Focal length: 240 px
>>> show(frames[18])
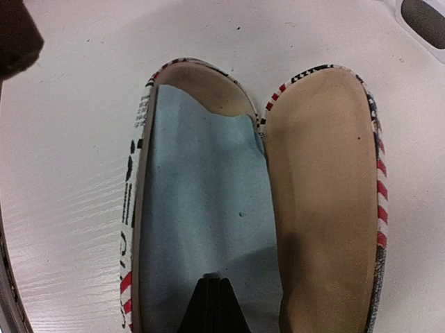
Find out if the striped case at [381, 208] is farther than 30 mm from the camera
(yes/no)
Yes.
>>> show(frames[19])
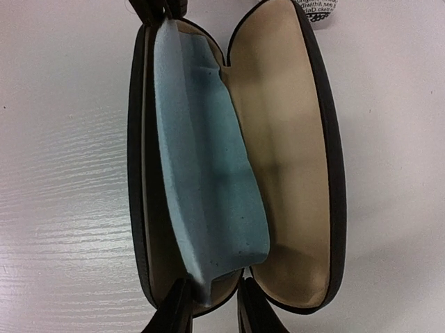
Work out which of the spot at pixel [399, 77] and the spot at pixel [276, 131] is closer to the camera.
spot at pixel [276, 131]
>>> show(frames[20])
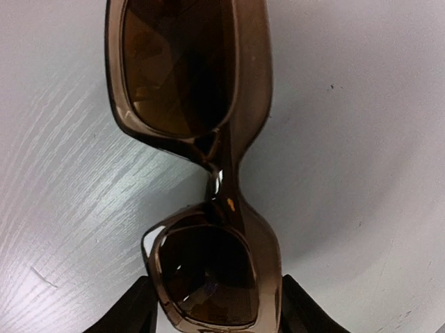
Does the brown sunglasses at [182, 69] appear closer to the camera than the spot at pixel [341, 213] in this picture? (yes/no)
Yes.
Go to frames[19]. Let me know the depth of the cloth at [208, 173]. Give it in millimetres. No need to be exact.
112
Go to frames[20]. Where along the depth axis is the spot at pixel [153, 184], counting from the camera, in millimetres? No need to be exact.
87
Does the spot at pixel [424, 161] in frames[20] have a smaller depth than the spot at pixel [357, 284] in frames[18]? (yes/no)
No.
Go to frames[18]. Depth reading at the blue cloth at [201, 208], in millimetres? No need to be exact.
94
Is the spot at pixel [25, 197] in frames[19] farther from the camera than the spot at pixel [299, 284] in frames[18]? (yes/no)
Yes.
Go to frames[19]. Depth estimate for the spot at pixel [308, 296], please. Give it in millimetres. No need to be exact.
86
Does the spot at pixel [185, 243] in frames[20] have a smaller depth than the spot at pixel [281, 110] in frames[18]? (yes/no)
Yes.
